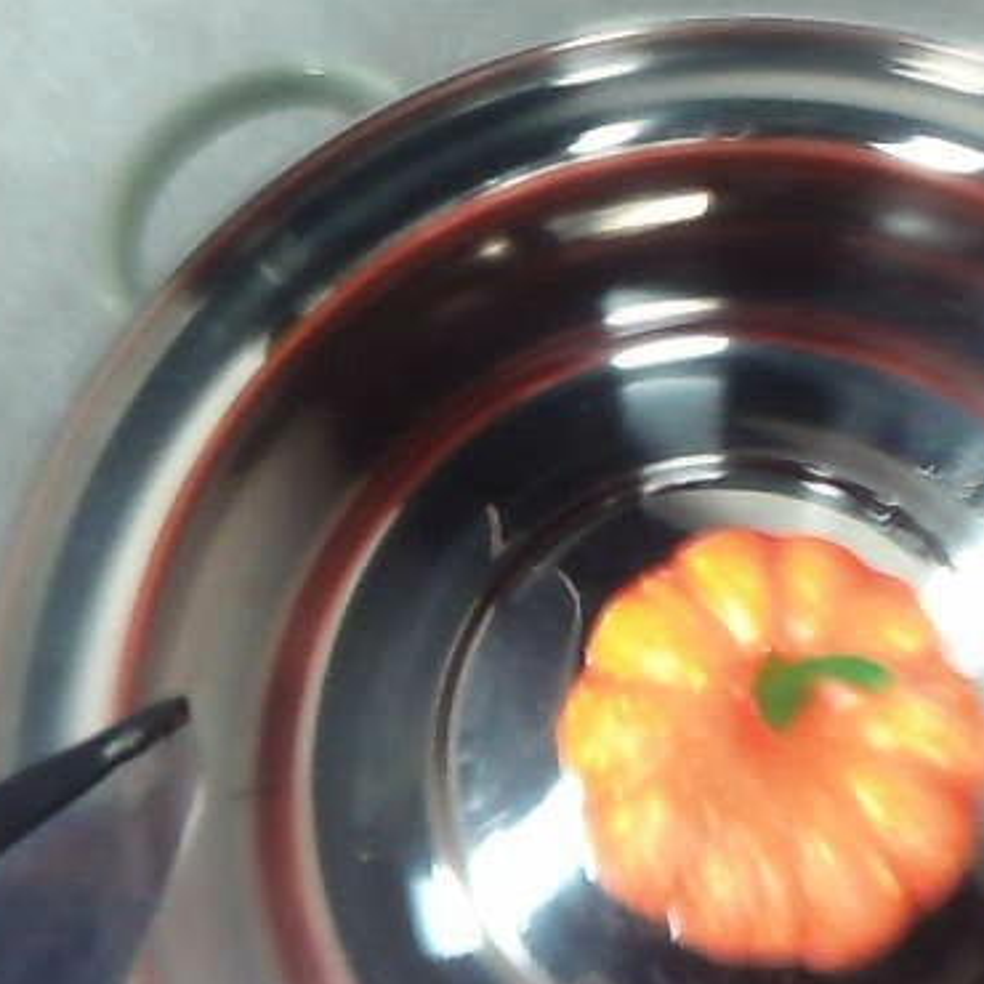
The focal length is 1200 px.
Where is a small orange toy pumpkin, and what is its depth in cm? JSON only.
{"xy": [785, 751], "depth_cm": 19.8}
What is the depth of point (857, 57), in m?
0.194
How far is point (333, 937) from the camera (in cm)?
21.8
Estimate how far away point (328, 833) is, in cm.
22.3
